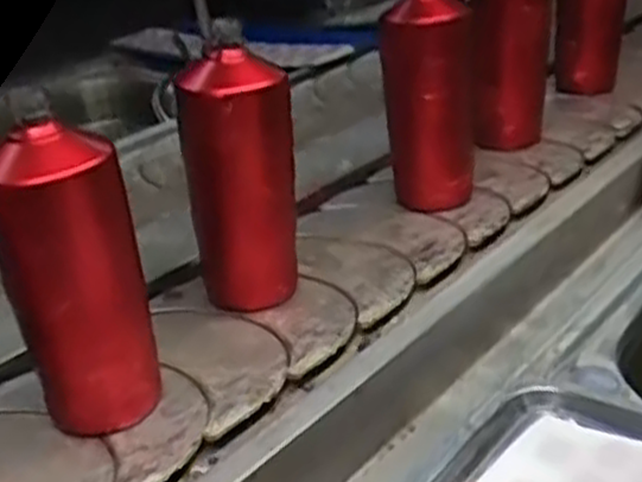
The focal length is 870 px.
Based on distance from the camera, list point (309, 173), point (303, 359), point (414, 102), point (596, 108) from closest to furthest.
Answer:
point (303, 359) < point (414, 102) < point (309, 173) < point (596, 108)

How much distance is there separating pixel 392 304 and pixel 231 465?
209mm

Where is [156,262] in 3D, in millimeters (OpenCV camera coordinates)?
(-141, 19, 745)

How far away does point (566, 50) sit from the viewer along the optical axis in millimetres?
1095

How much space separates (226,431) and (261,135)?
22.1 cm

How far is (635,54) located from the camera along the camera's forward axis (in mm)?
1236

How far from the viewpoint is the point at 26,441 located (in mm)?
562

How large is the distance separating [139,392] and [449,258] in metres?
0.287

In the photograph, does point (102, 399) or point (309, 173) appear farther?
point (309, 173)

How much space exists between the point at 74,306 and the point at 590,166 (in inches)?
22.95

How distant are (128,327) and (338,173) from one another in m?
0.384

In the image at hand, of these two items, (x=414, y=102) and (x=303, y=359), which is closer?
(x=303, y=359)

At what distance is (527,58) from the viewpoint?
0.917 metres

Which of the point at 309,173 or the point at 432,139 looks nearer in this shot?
the point at 432,139

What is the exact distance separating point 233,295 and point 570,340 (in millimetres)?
257

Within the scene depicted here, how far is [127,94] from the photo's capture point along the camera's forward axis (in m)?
1.420

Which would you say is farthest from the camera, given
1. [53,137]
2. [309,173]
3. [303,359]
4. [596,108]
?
[596,108]

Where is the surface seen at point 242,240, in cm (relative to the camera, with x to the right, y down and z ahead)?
(-6.0, 0.0, 66.7)

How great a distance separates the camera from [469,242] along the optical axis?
0.746 m

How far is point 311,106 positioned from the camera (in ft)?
3.834

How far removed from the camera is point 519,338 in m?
0.723

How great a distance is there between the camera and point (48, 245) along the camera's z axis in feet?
1.673

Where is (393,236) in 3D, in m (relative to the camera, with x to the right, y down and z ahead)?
(0.065, -0.004, 0.780)
